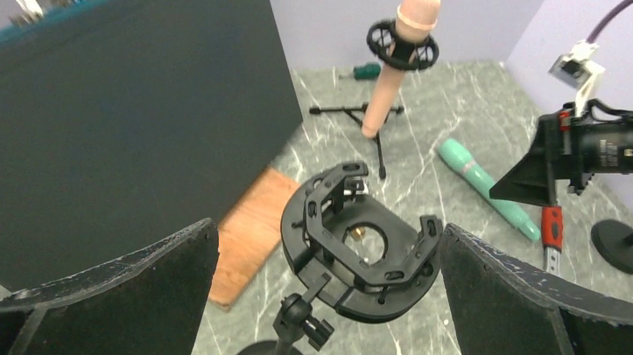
If the image is split into two equal columns numbered 0 and 1 from the right, which holds the peach microphone, column 1 or column 0?
column 0

To measure how far the peach microphone is from the gripper, holding the tape's zero end at the peach microphone, which way would the tape run as seen from the camera, right or left?
left

